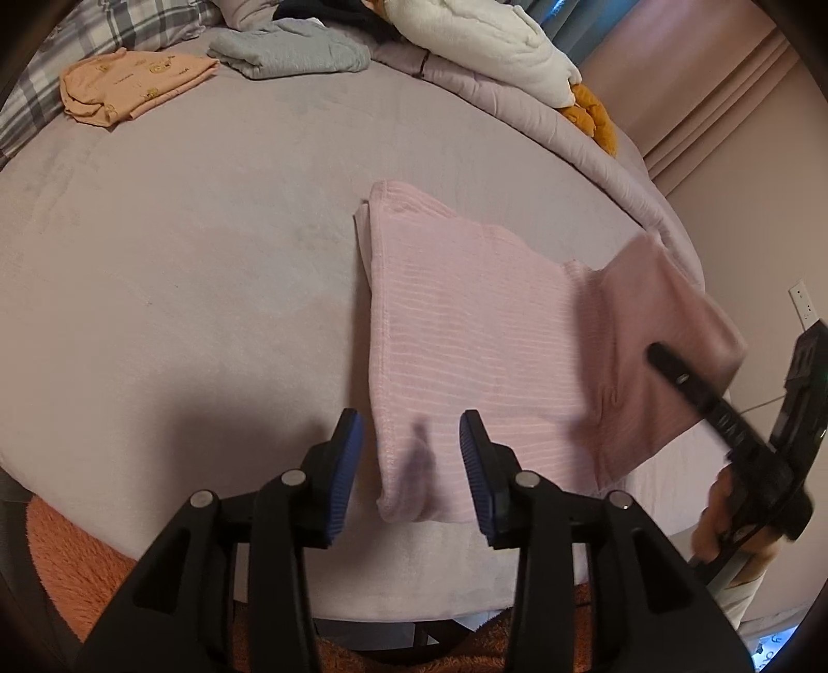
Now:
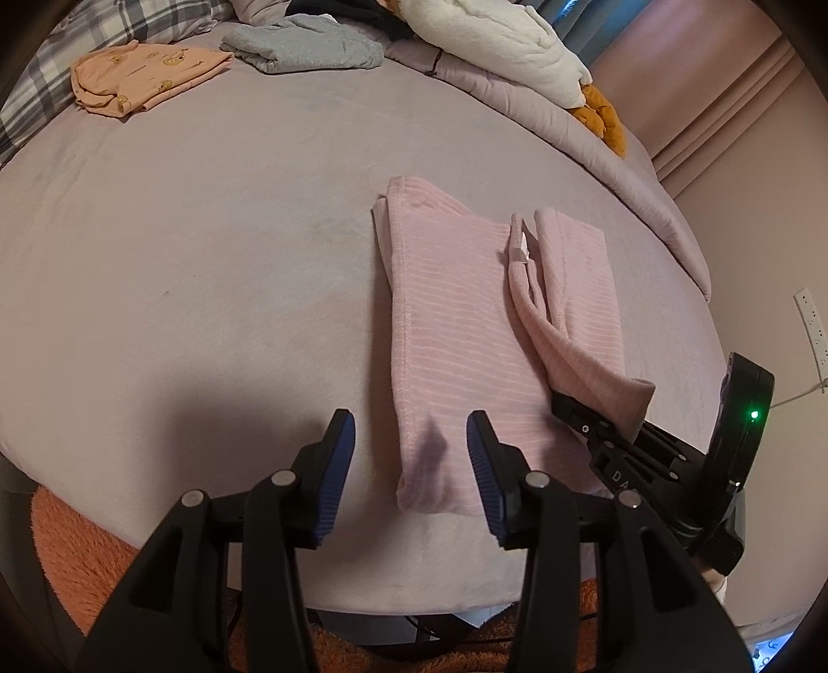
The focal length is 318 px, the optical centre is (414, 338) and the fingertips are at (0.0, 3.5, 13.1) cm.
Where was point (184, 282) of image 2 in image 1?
[170, 291]
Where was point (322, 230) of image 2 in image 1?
[305, 236]
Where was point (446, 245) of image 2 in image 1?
[429, 249]
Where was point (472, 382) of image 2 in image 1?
[453, 387]
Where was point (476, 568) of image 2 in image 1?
[465, 575]
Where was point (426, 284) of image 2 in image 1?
[406, 290]
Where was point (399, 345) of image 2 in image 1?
[377, 351]
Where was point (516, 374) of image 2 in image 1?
[502, 377]
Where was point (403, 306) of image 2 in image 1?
[382, 312]
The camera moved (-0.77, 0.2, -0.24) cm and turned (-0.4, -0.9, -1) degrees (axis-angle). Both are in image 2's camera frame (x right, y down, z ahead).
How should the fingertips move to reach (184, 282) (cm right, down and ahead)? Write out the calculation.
In image 1: (170, 291)
Lens distortion: too large to triangulate
Depth by eye: about 15.3 cm
Right of the camera: about -13.9 cm
Down from the camera: about -3.3 cm
From the fingertips = (right, down, depth) - fingertips = (-13.9, -3.3, 15.3) - (0.0, 3.5, 13.1) = (-13.9, -6.8, 2.2) cm
Between the fingers? no
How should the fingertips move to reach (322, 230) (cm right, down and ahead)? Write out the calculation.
In image 1: (305, 236)
Lens distortion: too large to triangulate
Depth by eye: about 21.1 cm
Right of the camera: about -6.6 cm
Down from the camera: about -7.7 cm
From the fingertips = (right, down, depth) - fingertips = (-6.6, -7.7, 21.1) - (0.0, 3.5, 13.1) = (-6.6, -11.2, 8.0) cm
Between the fingers? no
